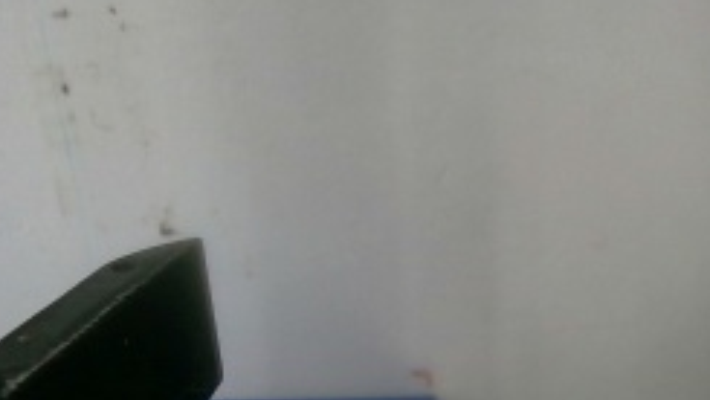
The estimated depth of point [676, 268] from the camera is 25.3 cm.
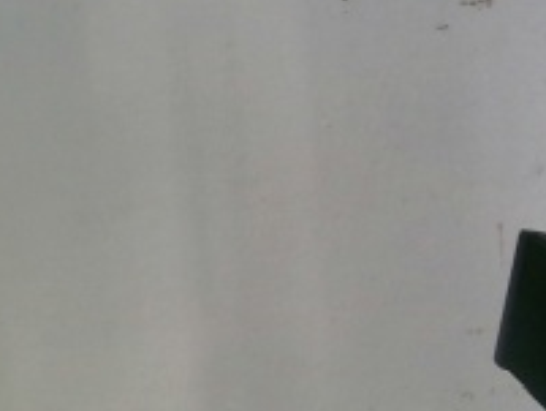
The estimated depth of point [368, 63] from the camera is 25.4 cm.
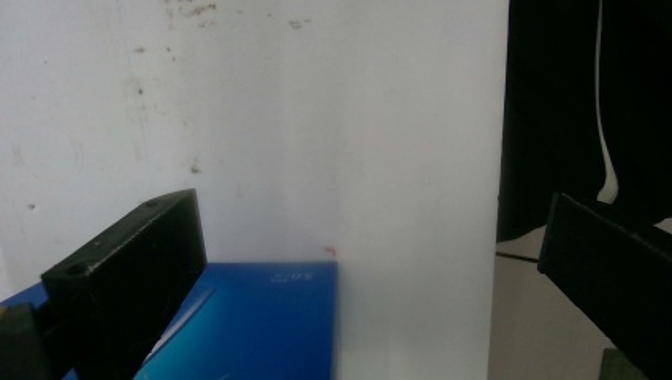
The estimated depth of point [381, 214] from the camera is 29.3 cm.
